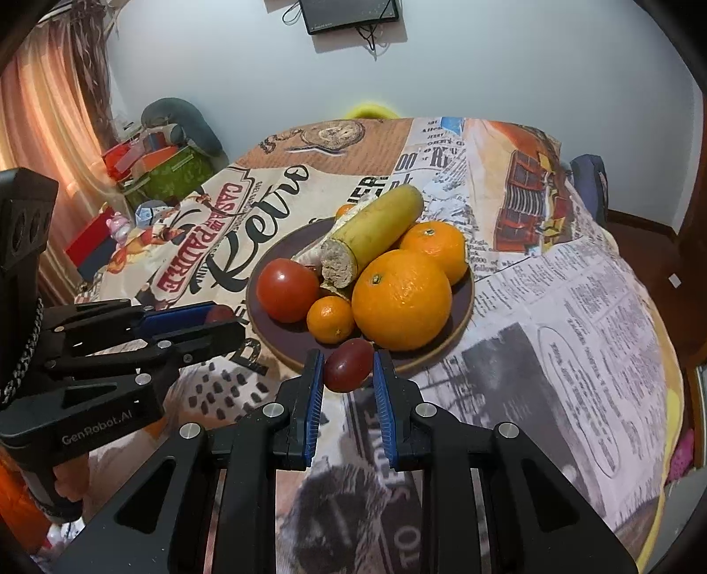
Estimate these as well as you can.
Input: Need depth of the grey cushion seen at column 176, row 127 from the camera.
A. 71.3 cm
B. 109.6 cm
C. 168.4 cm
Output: B
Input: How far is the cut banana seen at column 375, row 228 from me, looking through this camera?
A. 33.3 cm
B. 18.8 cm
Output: B
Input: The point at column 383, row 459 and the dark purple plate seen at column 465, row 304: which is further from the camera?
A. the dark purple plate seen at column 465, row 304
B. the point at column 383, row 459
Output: A
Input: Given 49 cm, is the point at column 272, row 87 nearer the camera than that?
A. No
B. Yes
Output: A
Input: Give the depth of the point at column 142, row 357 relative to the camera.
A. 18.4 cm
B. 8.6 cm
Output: B
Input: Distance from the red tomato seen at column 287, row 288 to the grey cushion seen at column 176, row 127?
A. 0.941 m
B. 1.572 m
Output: B
